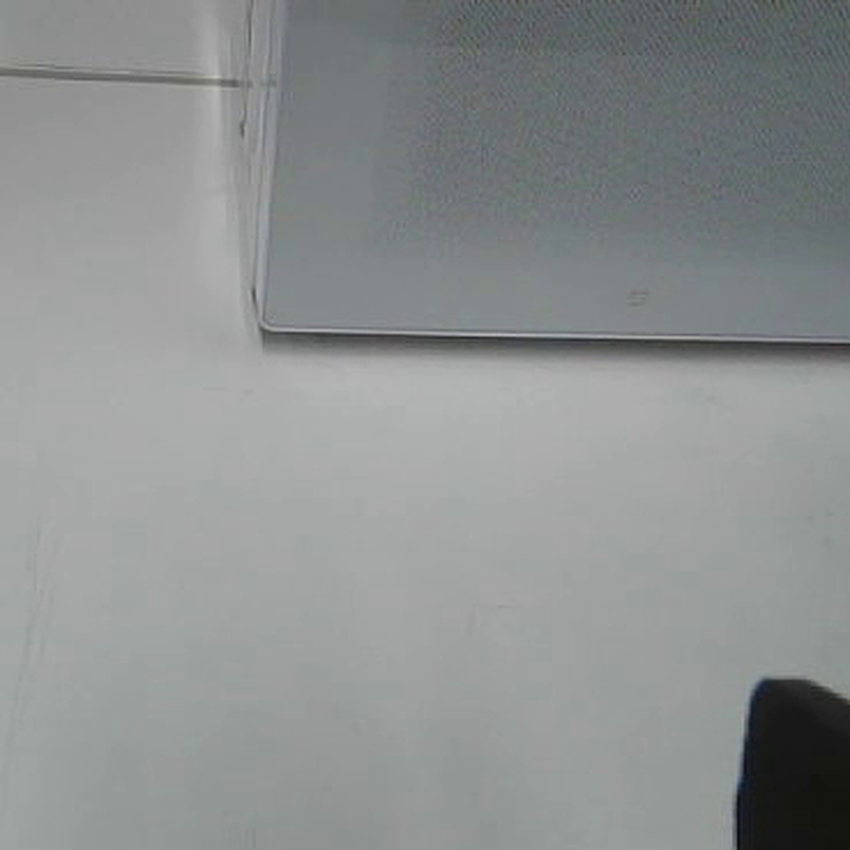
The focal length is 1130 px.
[request] left or right of the gripper, the microwave @ (641, 162)? Tell me briefly.
[reply] The microwave @ (641, 162) is positioned to the gripper's right.
[request] if the hand moves 32 centimeters straight ahead, does it still fall short of the microwave @ (641, 162)
[reply] Yes
[request] State the up/down offset of the microwave @ (641, 162) from the gripper's pointing line in the end effector's frame. Answer in a sentence.
[reply] In the gripper's frame, the microwave @ (641, 162) sits relative to its pointing line, up or down, at 3.4 centimeters up.
